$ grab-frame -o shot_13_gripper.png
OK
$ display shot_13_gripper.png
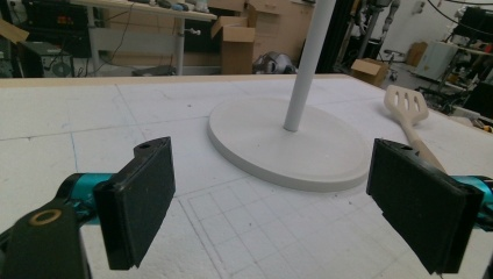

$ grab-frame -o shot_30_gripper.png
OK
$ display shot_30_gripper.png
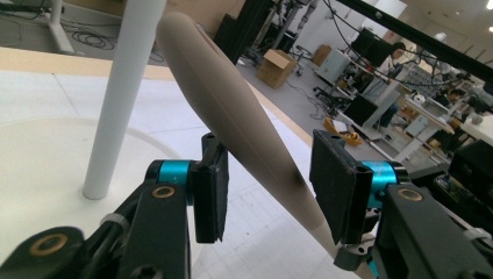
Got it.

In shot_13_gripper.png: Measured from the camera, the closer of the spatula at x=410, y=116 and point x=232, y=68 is the spatula at x=410, y=116.
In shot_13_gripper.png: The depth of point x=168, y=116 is 0.32 metres.
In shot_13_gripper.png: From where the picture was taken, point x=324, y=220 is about 0.21 metres away.
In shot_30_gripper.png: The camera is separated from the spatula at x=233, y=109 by 0.09 metres.
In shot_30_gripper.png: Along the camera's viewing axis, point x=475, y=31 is 3.58 metres out.
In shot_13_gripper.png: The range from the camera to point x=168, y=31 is 2.17 metres.
